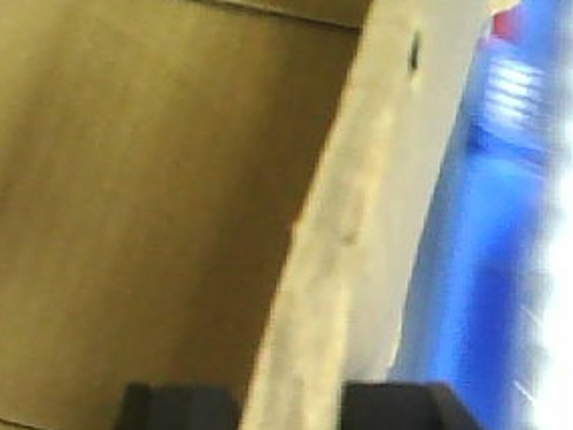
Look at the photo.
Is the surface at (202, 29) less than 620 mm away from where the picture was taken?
Yes
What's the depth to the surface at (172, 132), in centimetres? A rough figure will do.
32 cm
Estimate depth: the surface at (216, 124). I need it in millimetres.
319 mm
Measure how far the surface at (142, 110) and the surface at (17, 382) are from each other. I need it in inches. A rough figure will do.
4 in
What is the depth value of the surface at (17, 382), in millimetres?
296 mm
